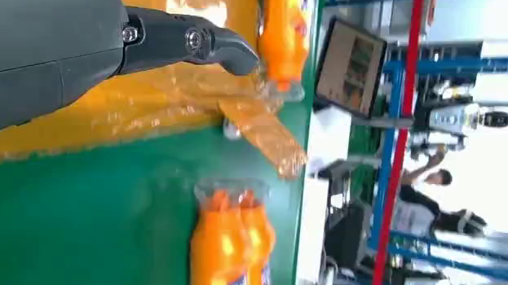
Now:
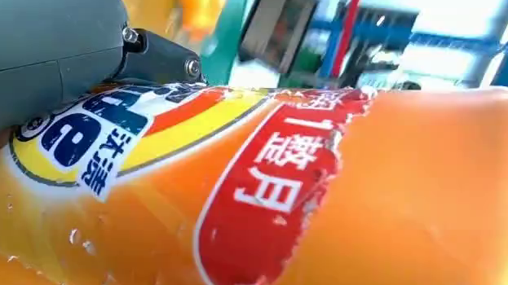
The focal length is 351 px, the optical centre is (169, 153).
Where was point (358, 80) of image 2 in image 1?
[429, 118]
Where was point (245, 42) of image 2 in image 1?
[319, 91]
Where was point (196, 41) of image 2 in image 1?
[283, 92]
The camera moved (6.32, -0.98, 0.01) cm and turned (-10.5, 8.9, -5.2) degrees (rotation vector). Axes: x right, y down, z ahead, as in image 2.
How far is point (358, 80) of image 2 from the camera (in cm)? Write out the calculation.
In image 1: (429, 118)
Lens distortion: small
With the camera's turn undone = (429, 118) rotated by (10.5, -8.9, 5.2) degrees = (363, 78)
Shift in x = 363 - 358 = 5 px, too small to triangulate
Estimated depth: about 350.3 cm
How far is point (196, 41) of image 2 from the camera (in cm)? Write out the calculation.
In image 1: (283, 92)
Lens distortion: small
With the camera's turn undone = (283, 92) rotated by (10.5, -8.9, 5.2) degrees = (237, 35)
Shift in x = 237 - 196 = 41 px
Pixels from centre = 237 - 169 = 68 px
Depth = (focal length * move right - pixels from centre * move ahead) / shift = (351 * 6.32 - 68 * 0.01) / 41 = (2218.32 - 0.68) / 41 = 2217.64 / 41 = 54.1 cm
